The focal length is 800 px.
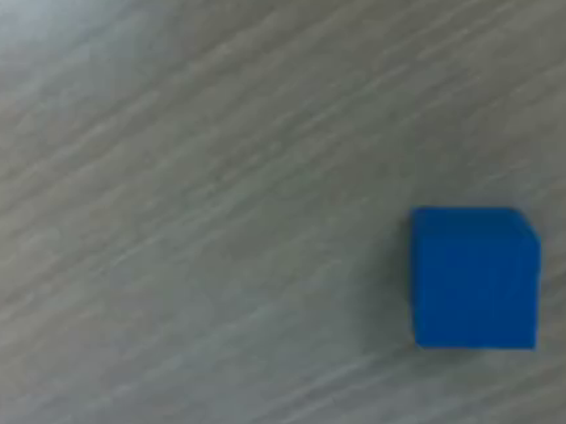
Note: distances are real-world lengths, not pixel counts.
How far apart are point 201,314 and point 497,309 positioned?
7.5 centimetres

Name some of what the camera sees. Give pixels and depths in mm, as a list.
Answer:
- blue cube (473, 278): 170 mm

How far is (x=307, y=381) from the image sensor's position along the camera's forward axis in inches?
8.23

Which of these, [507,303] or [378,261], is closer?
[507,303]

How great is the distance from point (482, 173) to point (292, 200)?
46 mm

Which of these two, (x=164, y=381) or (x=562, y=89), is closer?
(x=562, y=89)

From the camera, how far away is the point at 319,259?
0.655ft

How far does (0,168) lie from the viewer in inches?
7.86

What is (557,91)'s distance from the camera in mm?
184

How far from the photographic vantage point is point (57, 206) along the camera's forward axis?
0.660ft

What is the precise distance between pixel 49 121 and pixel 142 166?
25mm

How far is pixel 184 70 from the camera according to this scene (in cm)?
19.0

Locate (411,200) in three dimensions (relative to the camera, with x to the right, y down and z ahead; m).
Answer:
(0.031, -0.003, 0.194)

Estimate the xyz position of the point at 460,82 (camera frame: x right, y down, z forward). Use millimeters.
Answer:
(41, -30, 185)

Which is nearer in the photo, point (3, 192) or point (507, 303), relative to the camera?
point (507, 303)

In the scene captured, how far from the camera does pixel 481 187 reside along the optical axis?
0.192m

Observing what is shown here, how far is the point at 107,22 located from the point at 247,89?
36 mm

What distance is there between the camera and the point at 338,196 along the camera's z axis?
7.68 inches
